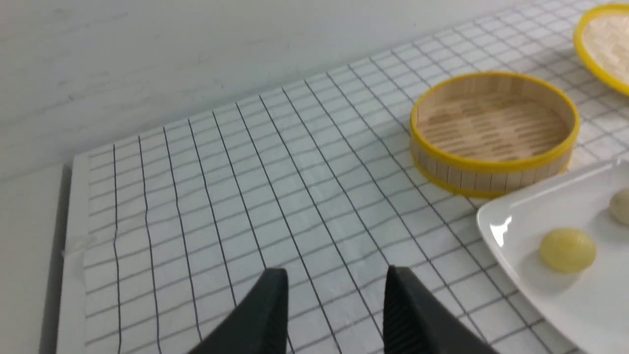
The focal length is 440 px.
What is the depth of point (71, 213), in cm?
74.3
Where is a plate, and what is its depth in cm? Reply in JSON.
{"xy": [580, 300], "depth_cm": 48.1}
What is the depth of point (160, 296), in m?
0.59
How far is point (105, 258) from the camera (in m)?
0.66
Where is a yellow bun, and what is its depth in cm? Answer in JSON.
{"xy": [566, 246], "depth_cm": 48.9}
